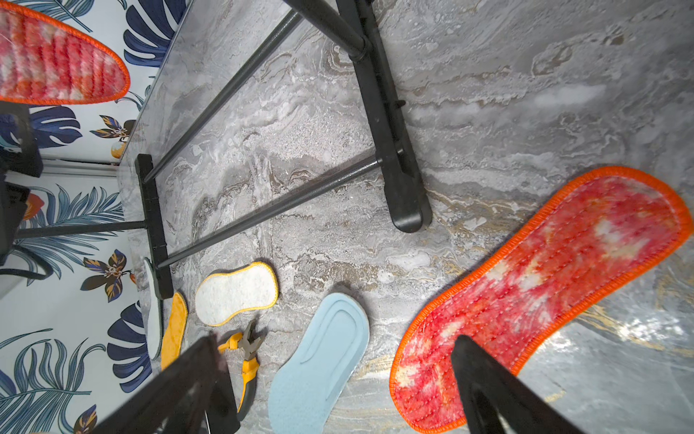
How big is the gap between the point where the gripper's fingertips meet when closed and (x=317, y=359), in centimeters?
22.7

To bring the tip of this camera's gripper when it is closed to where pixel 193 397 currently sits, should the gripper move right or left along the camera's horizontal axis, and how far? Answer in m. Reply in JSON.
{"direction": "left", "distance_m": 0.048}

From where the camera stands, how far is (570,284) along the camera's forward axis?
0.16 metres

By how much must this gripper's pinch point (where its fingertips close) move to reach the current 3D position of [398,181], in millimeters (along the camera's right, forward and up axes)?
(51, 108, 75)

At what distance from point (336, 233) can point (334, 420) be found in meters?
0.21

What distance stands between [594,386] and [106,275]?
97.0 centimetres

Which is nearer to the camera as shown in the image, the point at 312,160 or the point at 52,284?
the point at 312,160

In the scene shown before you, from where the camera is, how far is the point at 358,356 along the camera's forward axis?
0.25 meters

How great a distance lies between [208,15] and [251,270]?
0.40 metres

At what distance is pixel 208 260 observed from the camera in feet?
1.46

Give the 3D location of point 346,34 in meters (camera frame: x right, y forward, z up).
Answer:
(0.008, 0.196, 0.134)

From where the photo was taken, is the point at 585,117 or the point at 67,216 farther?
the point at 67,216

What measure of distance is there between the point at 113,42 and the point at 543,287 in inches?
30.78

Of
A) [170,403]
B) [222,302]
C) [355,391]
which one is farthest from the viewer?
[222,302]

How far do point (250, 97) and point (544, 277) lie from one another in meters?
0.38

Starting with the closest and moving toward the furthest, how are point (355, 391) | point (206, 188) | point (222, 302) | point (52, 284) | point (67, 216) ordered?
point (355, 391) < point (222, 302) < point (206, 188) < point (52, 284) < point (67, 216)

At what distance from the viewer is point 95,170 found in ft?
2.43

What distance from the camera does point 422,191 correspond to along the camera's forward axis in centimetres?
20.9

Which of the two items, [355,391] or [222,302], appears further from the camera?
[222,302]

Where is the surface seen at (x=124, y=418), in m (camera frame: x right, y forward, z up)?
(-0.051, 0.058, -0.046)

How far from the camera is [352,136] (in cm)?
25.7

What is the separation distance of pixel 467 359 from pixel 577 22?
20.9 centimetres

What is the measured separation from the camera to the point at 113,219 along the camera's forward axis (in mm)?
741

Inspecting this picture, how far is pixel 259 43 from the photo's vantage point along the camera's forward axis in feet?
1.11

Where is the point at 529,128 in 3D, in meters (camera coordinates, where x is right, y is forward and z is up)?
(0.138, 0.173, 0.056)

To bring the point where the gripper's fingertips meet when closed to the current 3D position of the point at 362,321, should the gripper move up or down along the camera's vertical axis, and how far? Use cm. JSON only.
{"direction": "down", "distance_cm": 5.4}

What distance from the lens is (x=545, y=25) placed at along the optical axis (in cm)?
16.5
